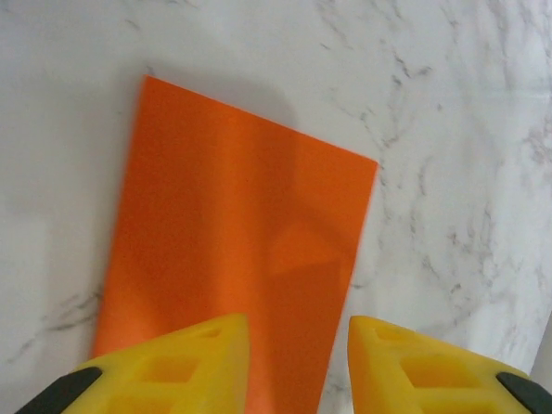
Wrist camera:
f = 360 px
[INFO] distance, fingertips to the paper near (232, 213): 3.8 centimeters
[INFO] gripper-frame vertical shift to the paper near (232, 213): up: 2.3 centimeters
